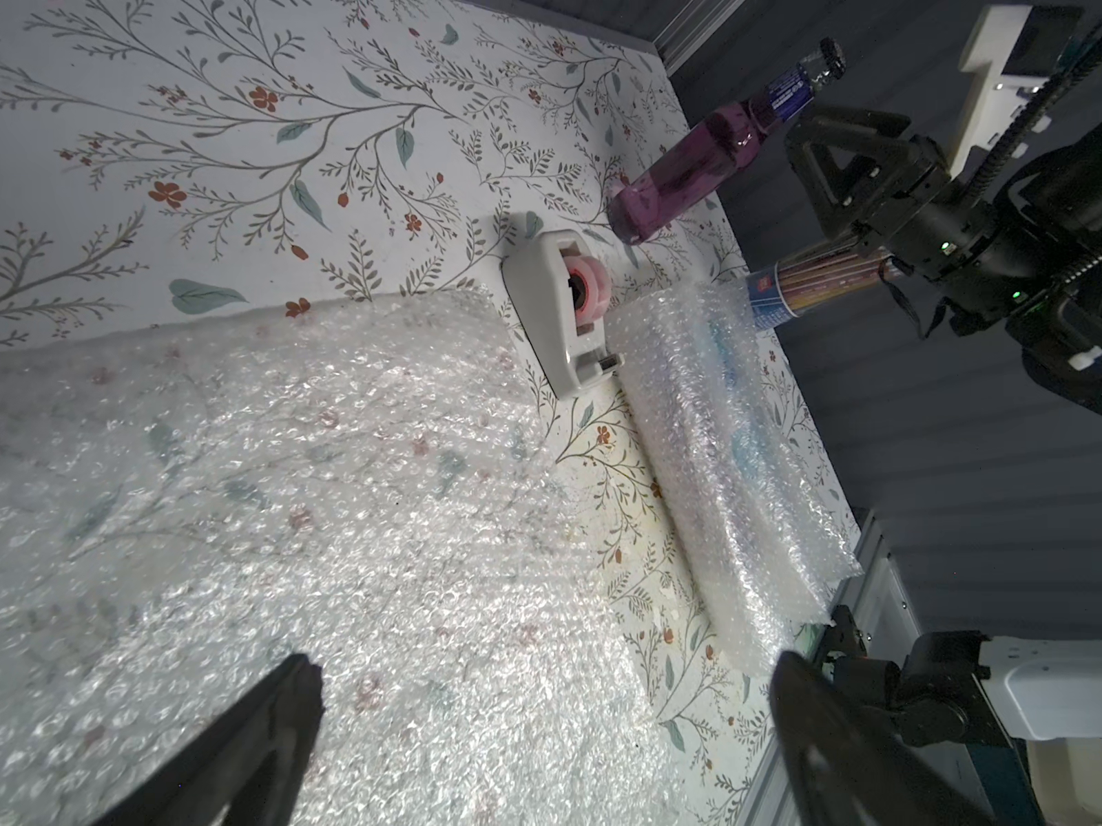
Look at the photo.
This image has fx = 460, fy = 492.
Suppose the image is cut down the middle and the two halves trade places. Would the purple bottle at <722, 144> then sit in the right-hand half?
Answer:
No.
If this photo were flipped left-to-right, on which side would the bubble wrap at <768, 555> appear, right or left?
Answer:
Left.
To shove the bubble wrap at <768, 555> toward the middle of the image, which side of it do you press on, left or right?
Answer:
Right.
